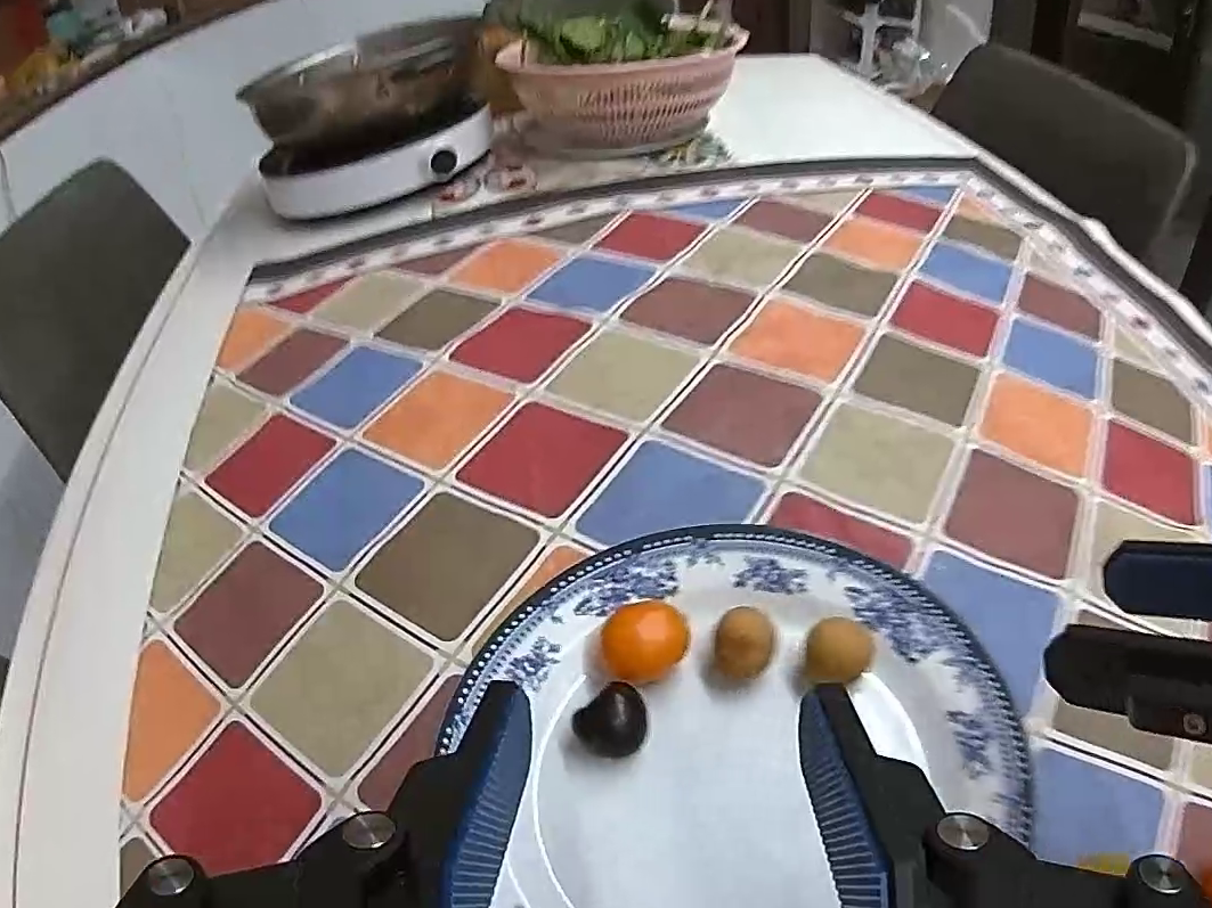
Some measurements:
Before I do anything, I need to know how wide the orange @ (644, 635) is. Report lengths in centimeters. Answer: 3.3 cm
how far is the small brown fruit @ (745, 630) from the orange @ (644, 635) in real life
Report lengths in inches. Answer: 1.5 in
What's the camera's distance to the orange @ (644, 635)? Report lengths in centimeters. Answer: 25.3 cm
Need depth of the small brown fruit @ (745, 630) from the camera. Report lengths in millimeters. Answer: 255 mm
